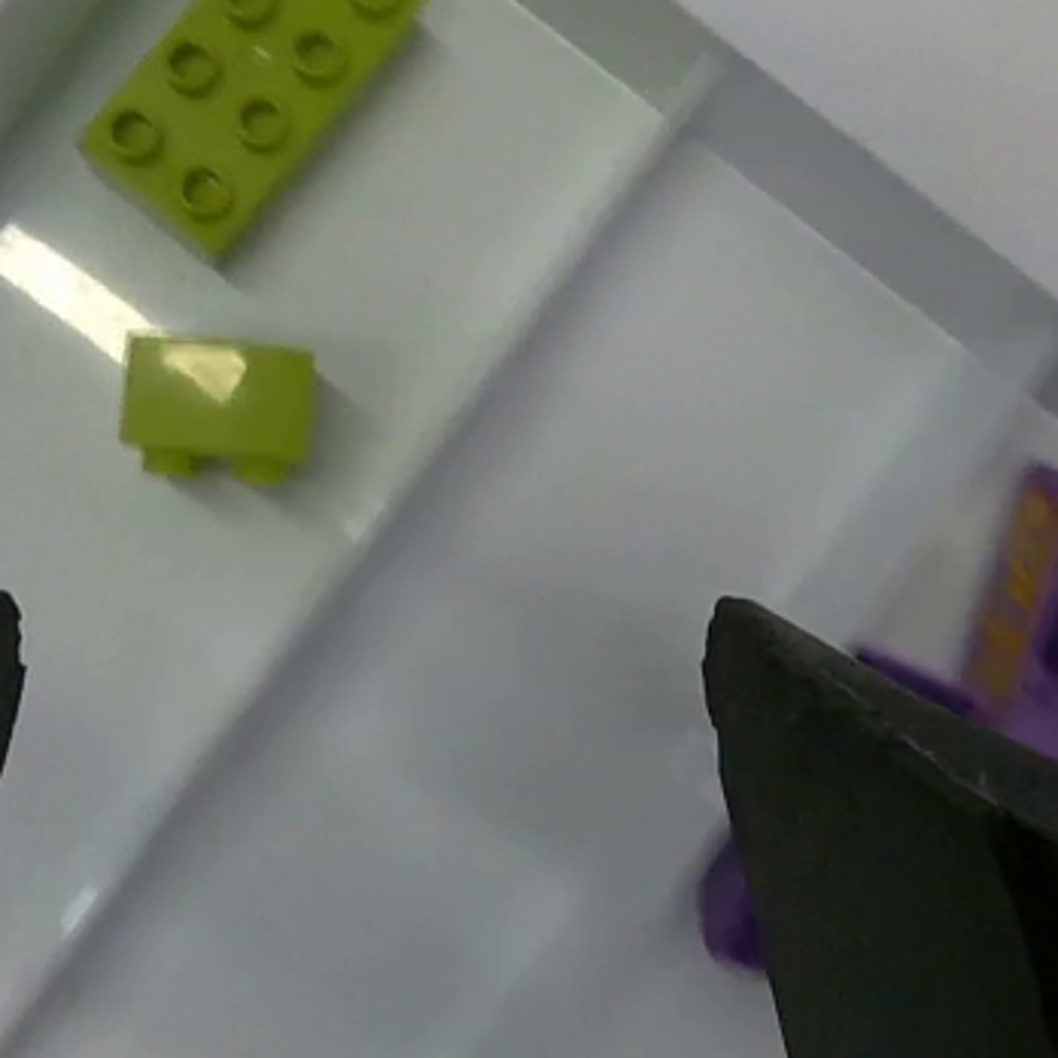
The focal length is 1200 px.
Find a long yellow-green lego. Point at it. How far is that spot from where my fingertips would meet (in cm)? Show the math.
Where the fingertips would meet: at (358, 625), depth ≈ 14.9 cm
Long yellow-green lego: at (259, 71), depth ≈ 21.7 cm
Forward = object depth − fingertip depth = 21.7 − 14.9 = 6.8 cm
Right of the fingertips ≈ -2.0 cm
Down from the fingertips ≈ -9.2 cm
Straight-line distance = √(forward² + right² + down²) = √(6.8² + (-2.0)² + (-9.2)²) = 11.6 cm
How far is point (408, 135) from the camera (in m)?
0.24
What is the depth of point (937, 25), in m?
0.25
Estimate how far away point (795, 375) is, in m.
0.24
